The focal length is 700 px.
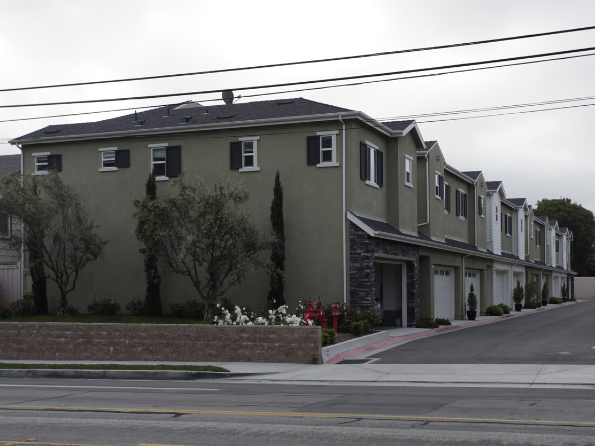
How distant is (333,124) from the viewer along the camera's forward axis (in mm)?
26671

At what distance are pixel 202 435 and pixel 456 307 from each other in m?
28.3

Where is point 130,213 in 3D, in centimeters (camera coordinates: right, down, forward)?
(-713, -39, 2975)

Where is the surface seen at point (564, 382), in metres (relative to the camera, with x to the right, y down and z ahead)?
(5.70, 3.42, 14.97)

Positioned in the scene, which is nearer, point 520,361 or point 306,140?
point 520,361

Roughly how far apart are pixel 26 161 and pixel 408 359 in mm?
20622

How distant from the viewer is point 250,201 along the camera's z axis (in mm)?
27983

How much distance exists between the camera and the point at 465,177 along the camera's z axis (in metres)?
39.7

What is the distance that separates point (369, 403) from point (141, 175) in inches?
785

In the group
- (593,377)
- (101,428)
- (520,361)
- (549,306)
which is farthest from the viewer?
(549,306)

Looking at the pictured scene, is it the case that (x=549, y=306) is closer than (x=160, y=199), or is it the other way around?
(x=160, y=199)

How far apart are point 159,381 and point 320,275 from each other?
427 inches

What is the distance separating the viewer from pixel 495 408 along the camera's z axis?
36.6 ft

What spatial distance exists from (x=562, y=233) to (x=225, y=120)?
5584 cm

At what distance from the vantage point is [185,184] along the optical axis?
83.5ft

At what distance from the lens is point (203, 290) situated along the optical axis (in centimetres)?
2754

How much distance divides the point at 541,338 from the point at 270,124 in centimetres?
1272

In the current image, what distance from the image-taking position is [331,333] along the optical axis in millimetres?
21292

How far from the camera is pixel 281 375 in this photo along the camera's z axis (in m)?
17.2

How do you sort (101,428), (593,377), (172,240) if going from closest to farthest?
(101,428) → (593,377) → (172,240)

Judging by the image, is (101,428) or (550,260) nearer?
(101,428)

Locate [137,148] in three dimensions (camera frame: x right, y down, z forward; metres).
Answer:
(-6.87, -3.21, 29.84)

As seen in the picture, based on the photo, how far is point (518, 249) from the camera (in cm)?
5288
